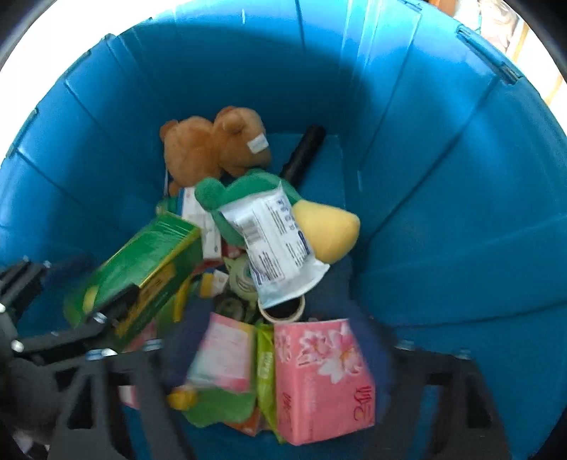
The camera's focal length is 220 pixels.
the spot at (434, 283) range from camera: 11.1 cm.
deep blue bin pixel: (442, 184)
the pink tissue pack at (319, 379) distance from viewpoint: 14.5 cm.
